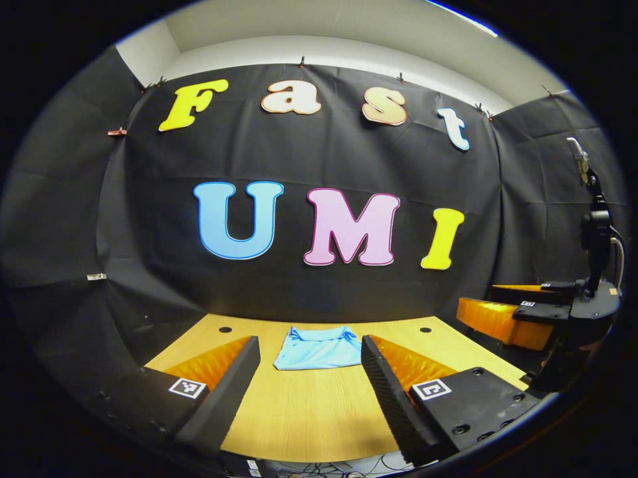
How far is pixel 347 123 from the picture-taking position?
0.709 m

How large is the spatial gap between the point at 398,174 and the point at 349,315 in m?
0.674

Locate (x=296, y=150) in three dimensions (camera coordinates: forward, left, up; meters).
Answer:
(0.718, 0.082, 0.371)

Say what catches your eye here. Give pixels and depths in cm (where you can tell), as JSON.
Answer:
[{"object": "light blue shirt", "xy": [319, 348], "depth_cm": 65.5}, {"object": "wooden table", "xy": [300, 411]}, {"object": "black post", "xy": [594, 226]}]

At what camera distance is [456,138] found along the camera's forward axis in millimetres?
682

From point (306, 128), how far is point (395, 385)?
850 mm

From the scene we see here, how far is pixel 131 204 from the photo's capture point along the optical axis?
2.092ft

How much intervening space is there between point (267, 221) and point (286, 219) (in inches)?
2.61

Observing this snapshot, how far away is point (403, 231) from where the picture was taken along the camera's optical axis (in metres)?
0.779

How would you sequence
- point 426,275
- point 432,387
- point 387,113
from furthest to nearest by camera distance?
point 426,275
point 387,113
point 432,387

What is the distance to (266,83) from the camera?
2.175 feet

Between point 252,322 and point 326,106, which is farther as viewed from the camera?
point 252,322

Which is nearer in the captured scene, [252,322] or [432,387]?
[432,387]

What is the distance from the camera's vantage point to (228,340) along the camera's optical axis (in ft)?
2.079

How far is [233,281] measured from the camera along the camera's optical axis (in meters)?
0.769

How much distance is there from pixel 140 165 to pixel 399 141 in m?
1.117

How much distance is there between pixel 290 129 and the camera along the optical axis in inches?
27.76

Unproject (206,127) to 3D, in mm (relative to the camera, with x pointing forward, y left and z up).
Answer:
(665, 453, 523)
